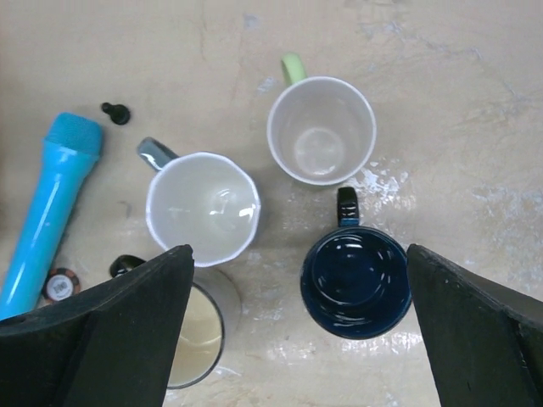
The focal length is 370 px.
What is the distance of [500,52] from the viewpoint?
35.7 cm

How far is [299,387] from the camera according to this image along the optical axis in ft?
1.205

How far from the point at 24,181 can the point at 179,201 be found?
21.6 centimetres

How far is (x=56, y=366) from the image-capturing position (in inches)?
2.81

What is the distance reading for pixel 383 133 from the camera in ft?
1.204

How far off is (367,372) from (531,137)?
0.290 m

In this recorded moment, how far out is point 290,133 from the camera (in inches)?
14.30

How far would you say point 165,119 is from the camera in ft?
1.286

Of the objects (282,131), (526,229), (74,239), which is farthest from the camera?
(74,239)

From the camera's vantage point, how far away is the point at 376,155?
36.7 centimetres

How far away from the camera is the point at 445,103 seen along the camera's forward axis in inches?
14.22

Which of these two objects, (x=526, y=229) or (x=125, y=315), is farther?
(x=526, y=229)

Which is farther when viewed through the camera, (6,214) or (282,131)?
(6,214)

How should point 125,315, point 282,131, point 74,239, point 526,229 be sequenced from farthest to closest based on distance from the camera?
point 74,239 → point 526,229 → point 282,131 → point 125,315

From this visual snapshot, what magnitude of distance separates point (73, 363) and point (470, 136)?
1.259 ft

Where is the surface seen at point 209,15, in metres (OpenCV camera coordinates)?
(-0.063, -0.196, 0.391)

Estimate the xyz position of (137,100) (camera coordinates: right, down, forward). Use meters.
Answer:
(-0.138, -0.107, 0.396)

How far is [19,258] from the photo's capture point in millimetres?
370

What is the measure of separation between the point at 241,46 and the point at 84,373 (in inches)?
14.41

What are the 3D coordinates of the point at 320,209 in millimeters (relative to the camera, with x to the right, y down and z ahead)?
(50, 6, 371)

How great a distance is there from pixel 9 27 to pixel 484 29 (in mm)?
497

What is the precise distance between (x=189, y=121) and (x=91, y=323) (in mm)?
330

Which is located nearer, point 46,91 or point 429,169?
point 429,169
